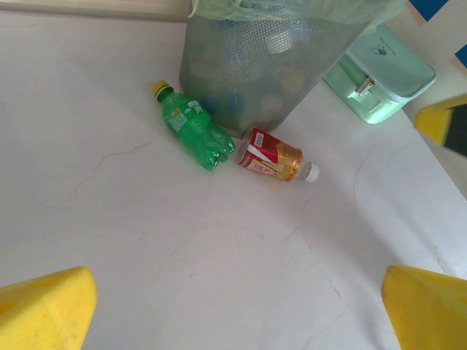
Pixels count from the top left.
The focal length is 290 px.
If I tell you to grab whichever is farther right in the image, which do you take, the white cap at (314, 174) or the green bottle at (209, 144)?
The white cap.

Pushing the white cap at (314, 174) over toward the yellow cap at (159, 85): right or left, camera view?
Left.

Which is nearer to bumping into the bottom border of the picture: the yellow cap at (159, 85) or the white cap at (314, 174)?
The white cap.

